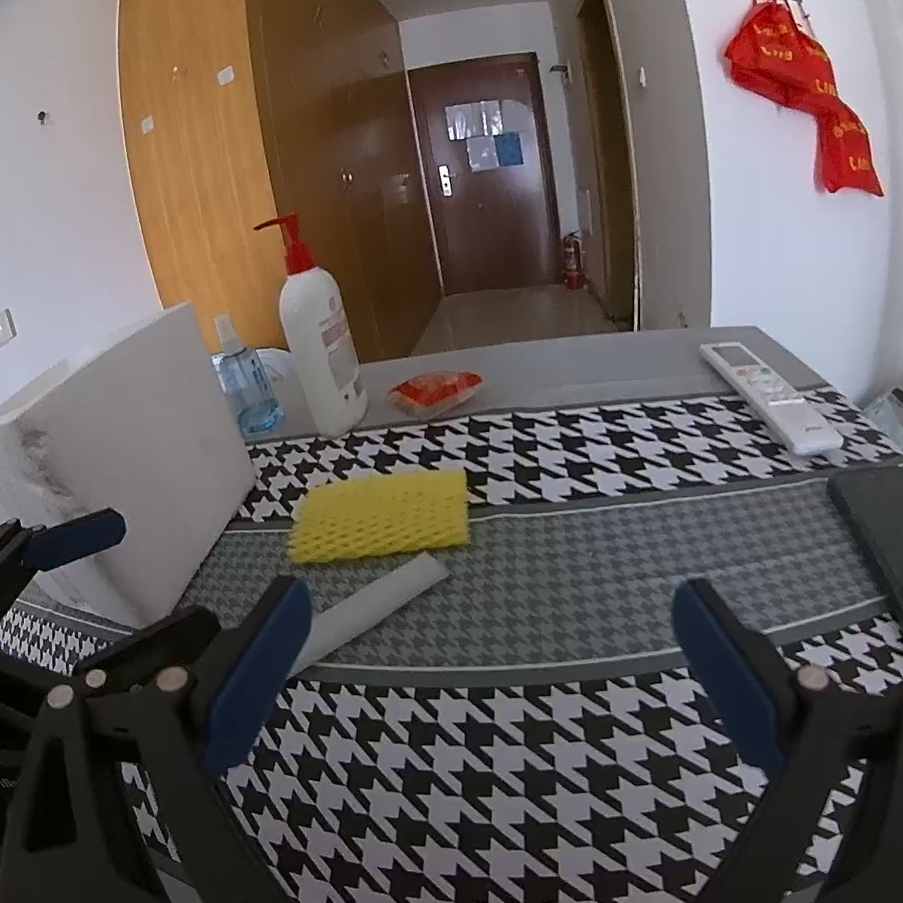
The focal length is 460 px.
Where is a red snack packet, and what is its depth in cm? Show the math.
Pixel: (437, 392)
Opposite edges: (400, 407), (476, 374)
Span in the image = √((476 - 400)² + (407 - 374)²) = 83 px
Real span ≈ 7.3 cm
Distance = focal length · real span / span in the image = 460 · 7.3 / 83 = 40.5 cm
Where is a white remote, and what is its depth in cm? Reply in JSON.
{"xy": [788, 412], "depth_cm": 29.4}
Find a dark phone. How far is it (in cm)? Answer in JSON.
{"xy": [871, 508], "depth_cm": 20.7}
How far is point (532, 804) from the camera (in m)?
0.136
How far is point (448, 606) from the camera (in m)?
0.226
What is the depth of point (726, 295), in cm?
115.8
